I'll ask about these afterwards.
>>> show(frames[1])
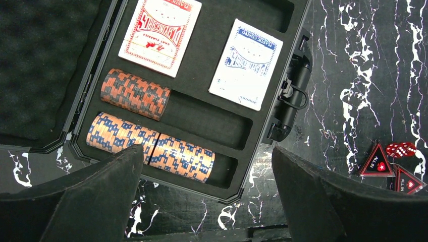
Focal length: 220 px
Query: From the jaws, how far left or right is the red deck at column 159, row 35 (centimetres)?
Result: left by 5.3 cm
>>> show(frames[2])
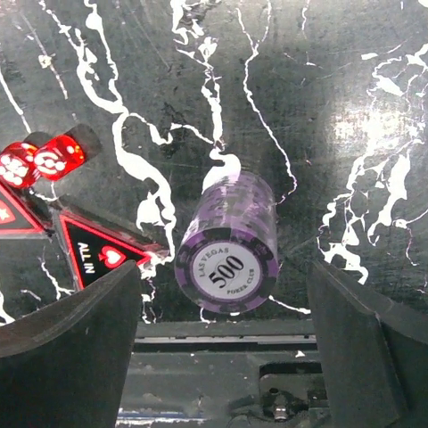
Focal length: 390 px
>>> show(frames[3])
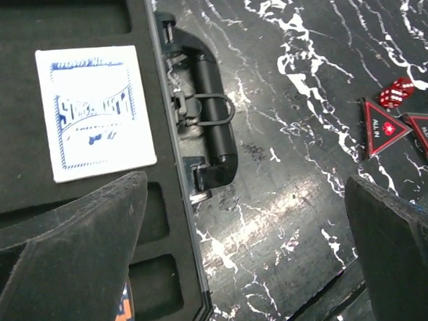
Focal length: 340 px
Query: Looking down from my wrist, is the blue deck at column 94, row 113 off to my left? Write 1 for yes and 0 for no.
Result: 1
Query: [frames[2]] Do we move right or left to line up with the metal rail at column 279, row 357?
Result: right
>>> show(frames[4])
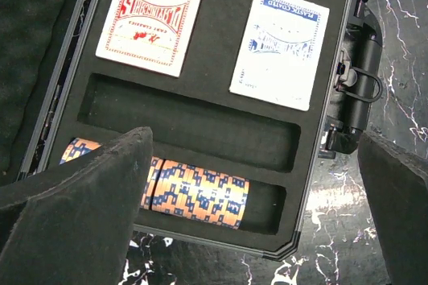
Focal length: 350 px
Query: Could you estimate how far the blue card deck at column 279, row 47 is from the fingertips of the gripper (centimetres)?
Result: roughly 14.8 cm
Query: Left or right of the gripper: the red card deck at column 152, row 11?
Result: left
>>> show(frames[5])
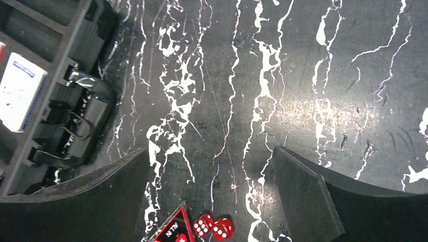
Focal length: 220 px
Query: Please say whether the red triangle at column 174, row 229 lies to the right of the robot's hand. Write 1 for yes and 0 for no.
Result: 0
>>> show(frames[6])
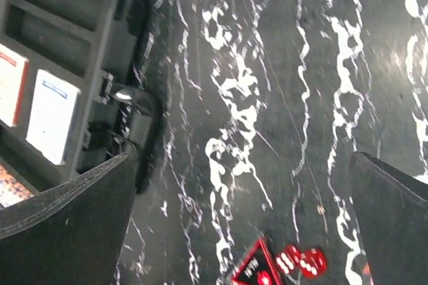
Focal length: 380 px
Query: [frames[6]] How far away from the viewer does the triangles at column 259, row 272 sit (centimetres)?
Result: roughly 35.7 cm
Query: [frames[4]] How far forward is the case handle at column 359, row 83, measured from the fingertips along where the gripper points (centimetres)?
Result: roughly 13.9 cm
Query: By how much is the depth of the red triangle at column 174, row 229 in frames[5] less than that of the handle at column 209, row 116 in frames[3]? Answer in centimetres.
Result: 3.9 cm
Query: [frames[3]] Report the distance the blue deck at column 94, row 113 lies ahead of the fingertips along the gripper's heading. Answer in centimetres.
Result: roughly 8.1 cm
